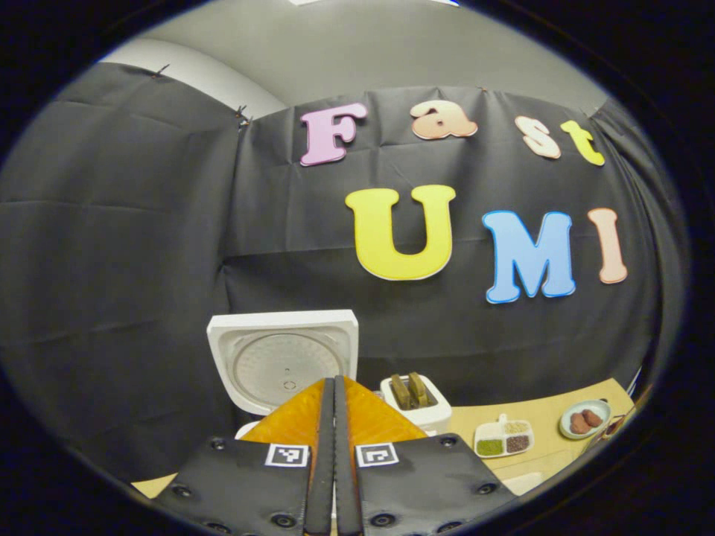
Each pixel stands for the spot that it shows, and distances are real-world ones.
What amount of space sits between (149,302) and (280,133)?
939mm

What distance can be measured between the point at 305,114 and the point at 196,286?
94.8 centimetres

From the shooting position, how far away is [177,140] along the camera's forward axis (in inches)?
23.01

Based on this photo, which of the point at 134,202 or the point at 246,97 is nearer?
the point at 134,202

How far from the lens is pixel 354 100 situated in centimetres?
80.4

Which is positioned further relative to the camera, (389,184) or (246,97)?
(246,97)

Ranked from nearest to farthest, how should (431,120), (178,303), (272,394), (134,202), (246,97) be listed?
1. (272,394)
2. (134,202)
3. (178,303)
4. (431,120)
5. (246,97)

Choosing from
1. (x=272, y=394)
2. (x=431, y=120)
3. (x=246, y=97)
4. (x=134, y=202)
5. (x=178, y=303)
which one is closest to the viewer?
(x=272, y=394)

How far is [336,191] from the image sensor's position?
0.802 metres

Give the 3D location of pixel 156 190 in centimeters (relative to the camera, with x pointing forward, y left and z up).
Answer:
(54.4, 66.1, 30.3)

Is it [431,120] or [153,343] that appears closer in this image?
[153,343]

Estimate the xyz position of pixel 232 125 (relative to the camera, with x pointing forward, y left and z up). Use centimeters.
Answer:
(86.0, 59.3, 81.9)

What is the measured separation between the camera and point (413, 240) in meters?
0.740

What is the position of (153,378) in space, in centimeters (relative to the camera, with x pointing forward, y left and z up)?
(47.1, 64.4, -41.2)

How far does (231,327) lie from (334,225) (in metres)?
0.560

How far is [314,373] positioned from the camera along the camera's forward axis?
400 mm

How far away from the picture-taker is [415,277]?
729mm

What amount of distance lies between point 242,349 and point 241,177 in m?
0.877

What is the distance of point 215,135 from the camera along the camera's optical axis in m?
0.766

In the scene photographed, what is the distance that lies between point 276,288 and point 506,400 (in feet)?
3.286

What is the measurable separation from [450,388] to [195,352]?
36.05 inches

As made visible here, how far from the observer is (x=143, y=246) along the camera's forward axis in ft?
1.683

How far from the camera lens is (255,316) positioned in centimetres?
35.7
